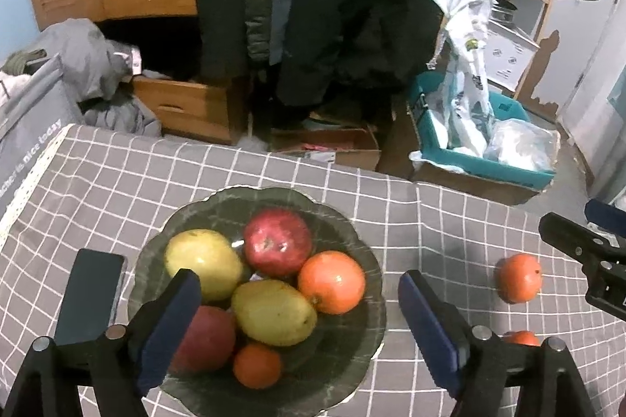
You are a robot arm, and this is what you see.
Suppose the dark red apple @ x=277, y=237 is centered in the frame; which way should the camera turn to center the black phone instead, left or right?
Left

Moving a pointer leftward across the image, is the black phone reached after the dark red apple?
Yes

